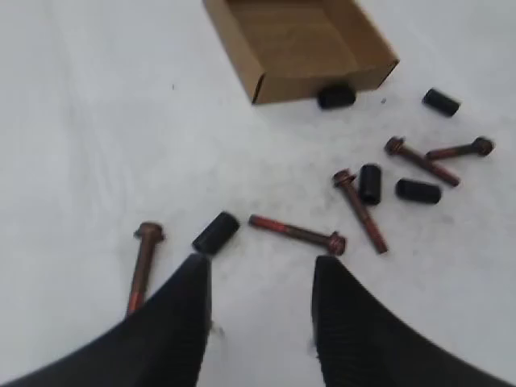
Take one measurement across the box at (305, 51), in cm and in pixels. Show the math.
Actual size ≈ 17.1 cm
Edge pixels: (226, 51), (393, 51)
Size in the image = 393 − 226 = 167 px
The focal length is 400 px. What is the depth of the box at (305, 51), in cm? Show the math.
Depth = focal length × actual size / size in the image = 400 × 17.1 / 167 = 41.0 cm
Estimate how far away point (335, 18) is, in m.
0.458
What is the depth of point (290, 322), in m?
0.266
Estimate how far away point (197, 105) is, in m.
0.345
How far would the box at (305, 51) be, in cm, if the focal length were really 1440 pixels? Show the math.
Depth = focal length × actual size / size in the image = 1440 × 17.1 / 167 = 147.4 cm
